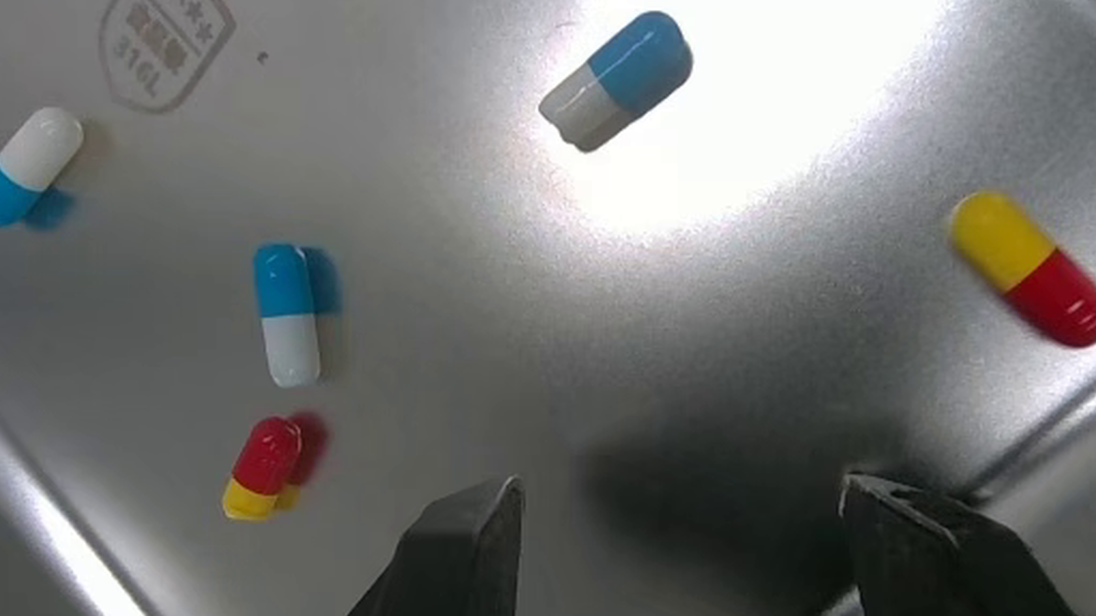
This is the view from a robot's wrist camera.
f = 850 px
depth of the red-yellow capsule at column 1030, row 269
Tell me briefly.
Approximately 9 centimeters.

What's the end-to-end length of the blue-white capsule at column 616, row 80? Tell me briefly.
close to 2 centimeters

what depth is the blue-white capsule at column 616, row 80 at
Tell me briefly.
The blue-white capsule at column 616, row 80 sits about 10 centimeters away.

